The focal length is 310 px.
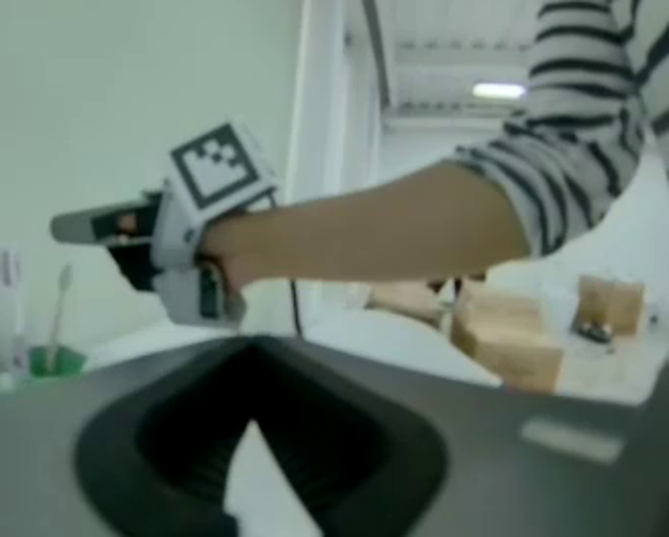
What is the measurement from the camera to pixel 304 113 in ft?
4.180

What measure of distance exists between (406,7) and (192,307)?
9.254 feet

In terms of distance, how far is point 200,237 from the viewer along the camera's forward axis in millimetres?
199

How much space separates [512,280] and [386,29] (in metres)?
3.637

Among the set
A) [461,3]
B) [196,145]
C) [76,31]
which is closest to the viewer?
[196,145]

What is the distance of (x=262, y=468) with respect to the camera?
1.303 feet

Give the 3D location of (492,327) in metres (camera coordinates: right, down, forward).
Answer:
(1.004, 0.400, 2.019)

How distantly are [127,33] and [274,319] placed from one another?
1.246m

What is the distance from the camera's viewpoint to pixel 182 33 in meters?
0.492

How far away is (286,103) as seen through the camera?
1168mm

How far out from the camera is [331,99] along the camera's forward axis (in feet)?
4.106

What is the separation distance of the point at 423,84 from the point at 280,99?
2885 mm

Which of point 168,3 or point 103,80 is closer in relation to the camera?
point 103,80

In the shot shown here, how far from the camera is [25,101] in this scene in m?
0.236

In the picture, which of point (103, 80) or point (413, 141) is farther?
point (413, 141)

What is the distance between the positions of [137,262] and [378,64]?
325.7 cm

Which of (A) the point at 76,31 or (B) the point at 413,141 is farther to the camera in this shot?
(B) the point at 413,141

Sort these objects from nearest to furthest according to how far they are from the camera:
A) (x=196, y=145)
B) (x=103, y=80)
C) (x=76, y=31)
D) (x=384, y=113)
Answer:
(x=196, y=145) → (x=76, y=31) → (x=103, y=80) → (x=384, y=113)

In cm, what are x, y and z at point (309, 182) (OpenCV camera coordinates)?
(-10.3, -37.1, 131.8)

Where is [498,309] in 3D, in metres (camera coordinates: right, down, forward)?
(1.149, 0.317, 2.217)

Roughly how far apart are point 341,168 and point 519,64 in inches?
83.78

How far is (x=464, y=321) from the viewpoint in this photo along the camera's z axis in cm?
214.8

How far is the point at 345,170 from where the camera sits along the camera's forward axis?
2.240 metres
